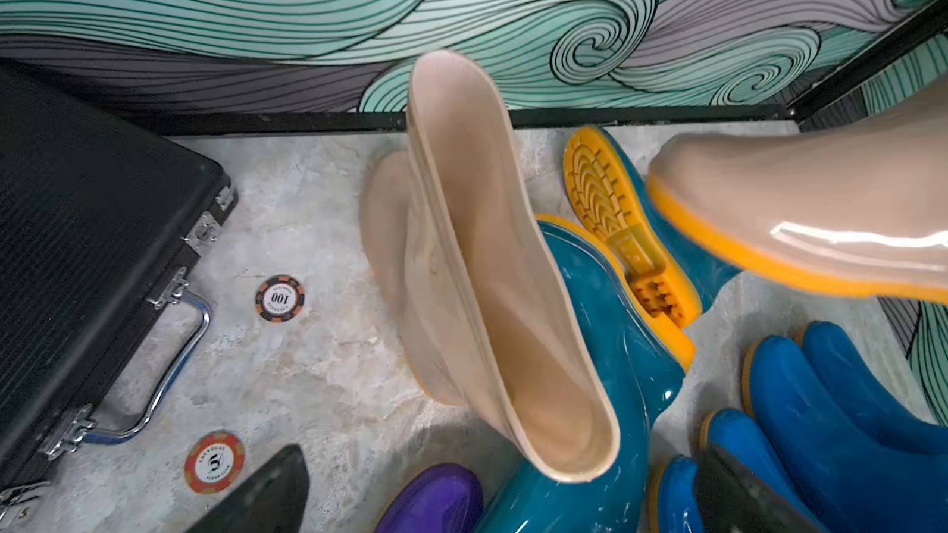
(1) Against the black case at <74, 200>, is the back teal boot at <554, 532> positioned right or left in this shot?
Solution: Right.
(2) is the back teal boot at <554, 532> down or up from the black case at <74, 200> in the frame
Solution: Down.
(3) Would the gripper's fingertips be past the black case at <74, 200> after a 50 cm push forward?
Solution: Yep.
